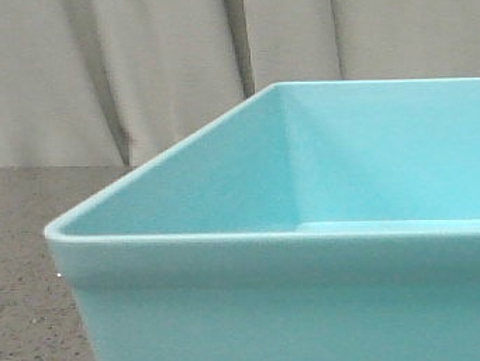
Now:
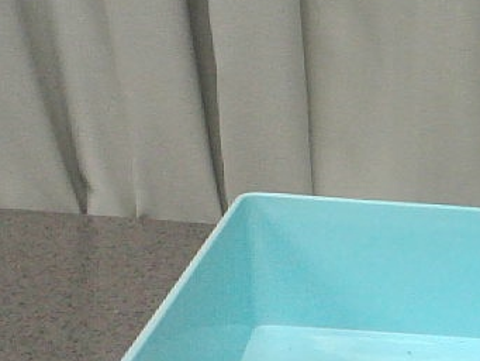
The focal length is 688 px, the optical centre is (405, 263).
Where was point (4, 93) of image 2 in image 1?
[44, 51]
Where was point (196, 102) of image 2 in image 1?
[226, 40]
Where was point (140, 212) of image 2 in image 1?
hidden
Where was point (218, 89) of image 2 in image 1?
[247, 22]
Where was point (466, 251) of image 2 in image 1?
out of view
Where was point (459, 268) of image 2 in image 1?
out of view
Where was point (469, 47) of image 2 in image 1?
out of view
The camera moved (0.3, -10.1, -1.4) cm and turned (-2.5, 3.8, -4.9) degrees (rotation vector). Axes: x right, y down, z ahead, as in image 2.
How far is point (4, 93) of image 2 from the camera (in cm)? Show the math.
Same point in image 1: (44, 51)
Lens distortion: too large to triangulate
Estimated depth ≈ 63.7 cm
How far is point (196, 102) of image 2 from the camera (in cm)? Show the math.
Same point in image 1: (226, 40)
Lens distortion: small
Corrected for the turn = (226, 40) rotated by (2.5, -3.8, 4.9) degrees = (195, -15)
Disparity in y = -15 − 102 = -117 px
Pixels from centre = -15 − 263 = -278 px
Depth = (focal length × move down − pixels from centre × move ahead) ÷ disparity = (688 × (-10.1) − (-278) × (-1.4)) ÷ (-117) = (-6948.8 − 389.2) ÷ (-117) = -7338 ÷ (-117) = 62.7 cm
